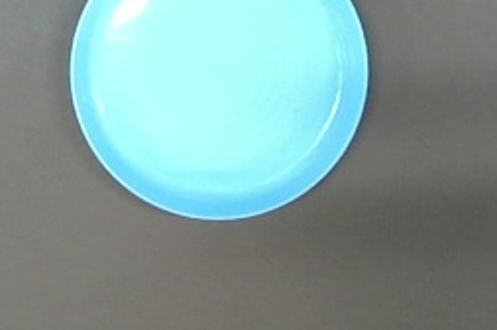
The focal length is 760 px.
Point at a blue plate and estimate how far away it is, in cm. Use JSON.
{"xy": [219, 73], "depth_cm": 48.9}
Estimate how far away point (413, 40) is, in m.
0.491
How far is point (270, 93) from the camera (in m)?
0.490
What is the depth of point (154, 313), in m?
0.508
